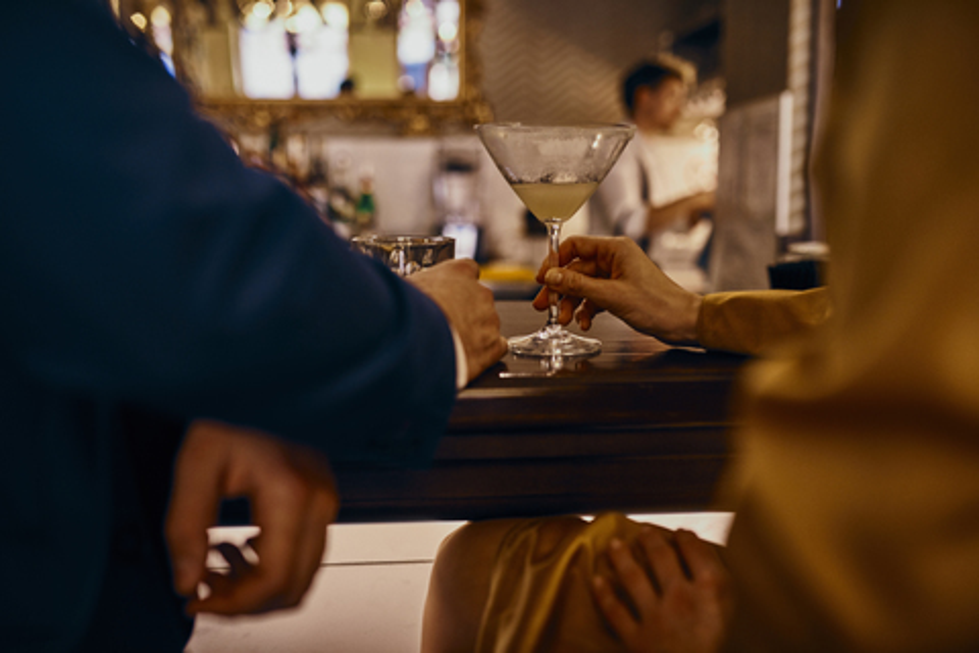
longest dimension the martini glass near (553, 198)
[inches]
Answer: 6.7 inches.
